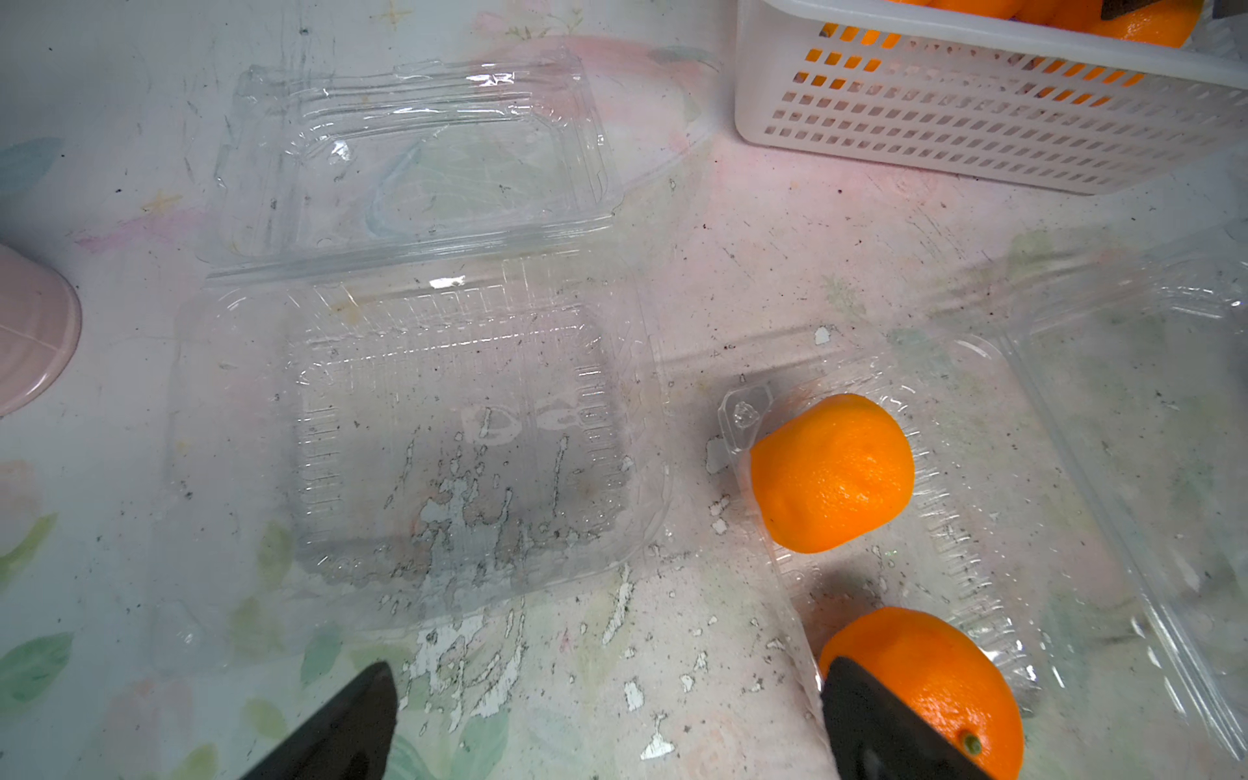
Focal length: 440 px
the emptied container at <418, 450> physical width:
0.266 meters.
line length the emptied container at <418, 450> to the orange at <920, 656>:
0.253 meters.
nearest pick (the white basket, the orange at <920, 656>):
The orange.
